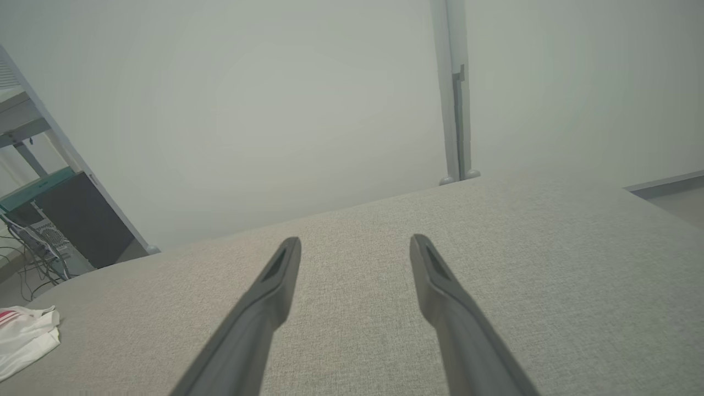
Prompt: How far off is the spot at pixel (574, 20) from whoever took this picture?
Options: 20.5 inches | 14.5 inches | 28.9 inches | 40.8 inches
Response: 20.5 inches

Prompt: Depth estimate for the spot at pixel (617, 253), please.
Options: 9.3 inches | 2.3 inches | 4.6 inches
Response: 9.3 inches

Prompt: How far does the camera sit from the spot at pixel (229, 23)?
Options: 21.1 inches | 48.5 inches | 32.0 inches | 13.9 inches
Response: 21.1 inches

Prompt: How much farther away does the spot at pixel (183, 58) sit than the spot at pixel (652, 221)?
Options: 19.8 inches | 7.6 inches | 12.2 inches
Response: 12.2 inches

